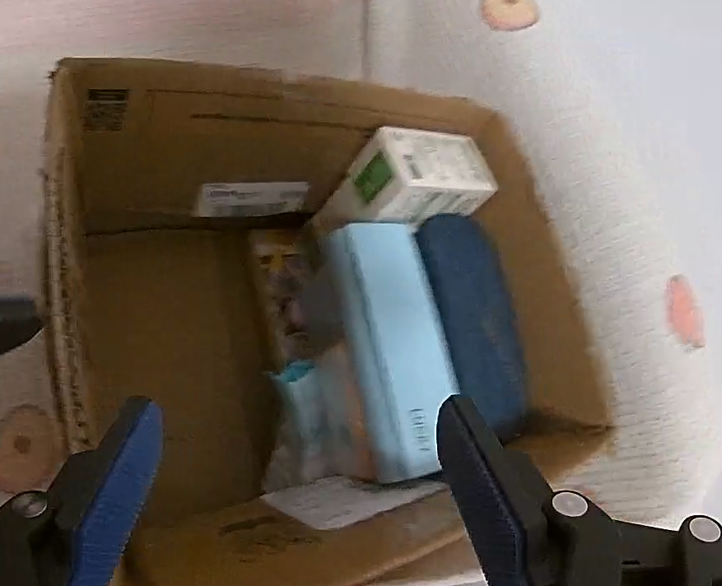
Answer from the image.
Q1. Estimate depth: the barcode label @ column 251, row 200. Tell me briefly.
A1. That's 13.7 in.

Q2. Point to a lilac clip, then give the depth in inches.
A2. No lilac clip in view, so I can't say.

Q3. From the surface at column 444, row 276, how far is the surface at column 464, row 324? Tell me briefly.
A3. About 1.3 in apart.

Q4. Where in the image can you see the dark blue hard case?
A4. column 474, row 318

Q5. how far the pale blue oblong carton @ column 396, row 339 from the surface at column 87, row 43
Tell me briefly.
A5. It comes to 17.8 in.

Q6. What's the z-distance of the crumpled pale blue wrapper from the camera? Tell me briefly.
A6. I'd estimate 13.1 in.

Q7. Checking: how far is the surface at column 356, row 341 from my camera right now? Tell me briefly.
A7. It's roughly 11.6 in from the lens.

